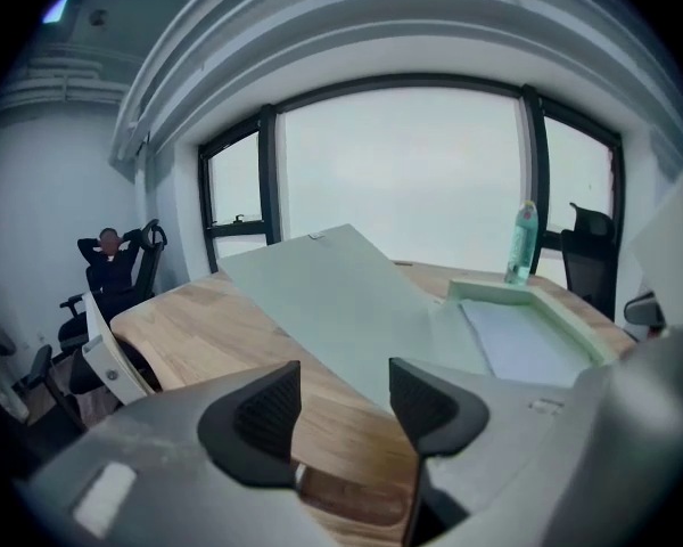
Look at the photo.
(1) Does the spot at [348, 398] or the spot at [334, 252] sit farther from the camera?
Solution: The spot at [334, 252] sits farther back.
(2) Does the spot at [256, 321] or the spot at [461, 201] sit farther from the camera?
Solution: The spot at [461, 201] sits farther back.
(3) Does the spot at [435, 185] or the spot at [414, 282] sit farther from the camera?
Solution: The spot at [435, 185] sits farther back.
(4) What's the camera's distance to the spot at [214, 241]?
Solution: About 148 cm from the camera.
